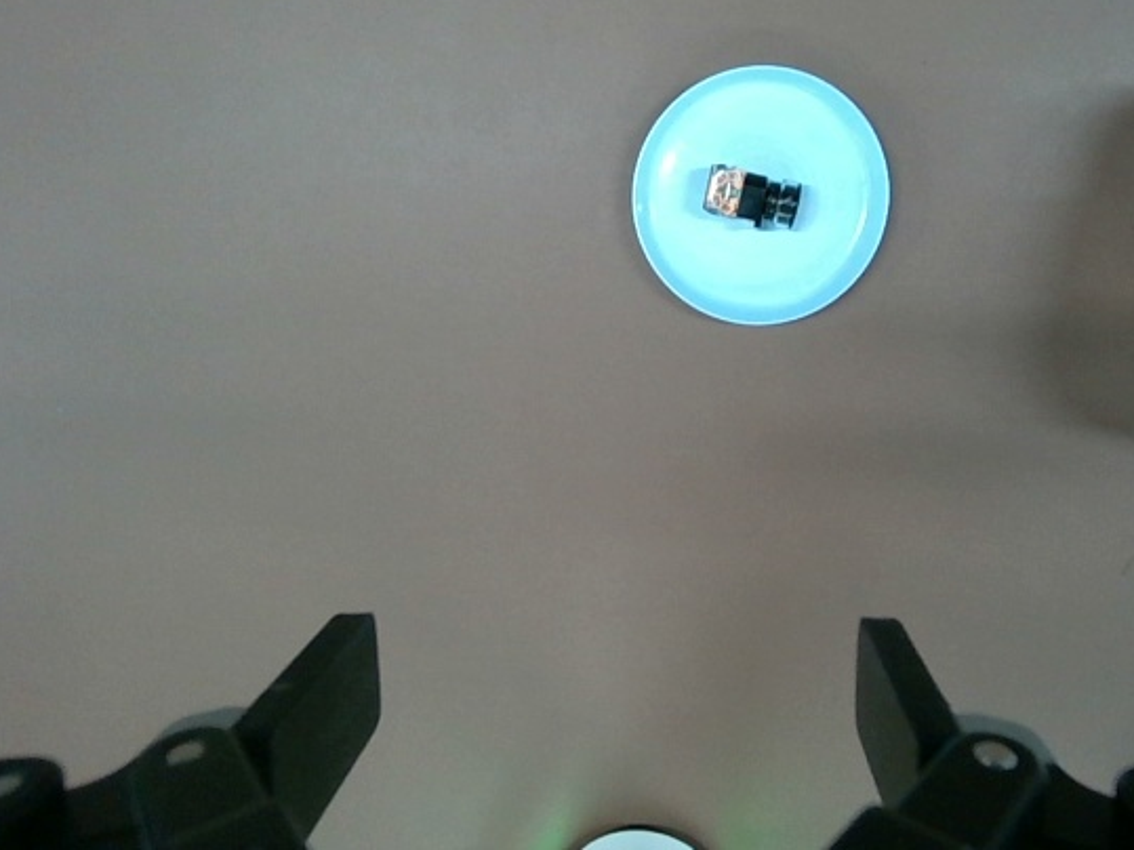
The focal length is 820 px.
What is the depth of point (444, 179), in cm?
62.3
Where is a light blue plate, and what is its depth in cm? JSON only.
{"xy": [762, 118], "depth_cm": 59.2}
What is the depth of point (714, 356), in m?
0.633
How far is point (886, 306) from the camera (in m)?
0.618
